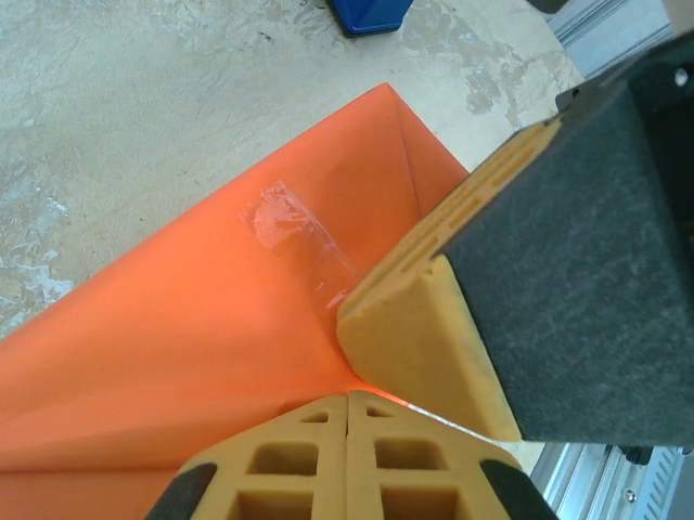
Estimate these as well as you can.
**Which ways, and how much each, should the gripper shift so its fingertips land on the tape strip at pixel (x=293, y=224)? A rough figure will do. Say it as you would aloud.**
left one centimetre; up four centimetres; forward two centimetres

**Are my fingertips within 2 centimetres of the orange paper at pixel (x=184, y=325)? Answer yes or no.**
no

